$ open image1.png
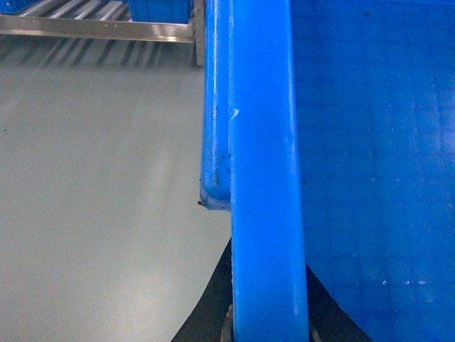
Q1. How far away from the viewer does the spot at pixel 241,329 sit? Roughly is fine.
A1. 0.06 meters.

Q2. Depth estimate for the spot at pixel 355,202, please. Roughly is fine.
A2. 0.22 meters.

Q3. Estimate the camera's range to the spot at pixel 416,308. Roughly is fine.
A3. 0.21 meters.

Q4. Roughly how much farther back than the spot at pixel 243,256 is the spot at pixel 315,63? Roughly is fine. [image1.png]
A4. 0.18 meters.

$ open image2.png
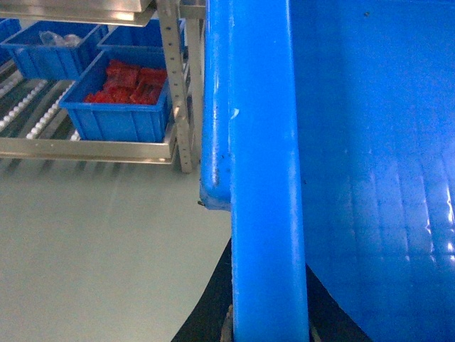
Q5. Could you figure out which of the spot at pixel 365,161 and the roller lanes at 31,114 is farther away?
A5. The roller lanes at 31,114.

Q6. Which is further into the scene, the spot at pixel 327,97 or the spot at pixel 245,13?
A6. The spot at pixel 327,97.

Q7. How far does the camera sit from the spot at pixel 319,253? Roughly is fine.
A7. 0.22 meters.

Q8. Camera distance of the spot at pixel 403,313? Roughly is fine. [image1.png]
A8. 0.21 meters.

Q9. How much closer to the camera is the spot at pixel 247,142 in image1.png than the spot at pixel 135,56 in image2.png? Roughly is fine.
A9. 1.25 meters.

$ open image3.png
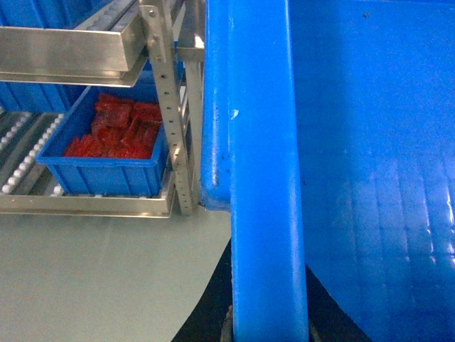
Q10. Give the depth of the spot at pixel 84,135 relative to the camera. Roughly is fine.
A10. 1.03 meters.

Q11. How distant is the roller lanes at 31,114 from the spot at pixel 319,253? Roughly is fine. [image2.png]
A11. 1.65 meters.

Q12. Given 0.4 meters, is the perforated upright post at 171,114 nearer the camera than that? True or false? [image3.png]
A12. False.

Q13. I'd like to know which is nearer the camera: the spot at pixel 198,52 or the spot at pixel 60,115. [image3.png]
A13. The spot at pixel 198,52.

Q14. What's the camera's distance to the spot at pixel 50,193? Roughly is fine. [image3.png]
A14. 1.06 meters.

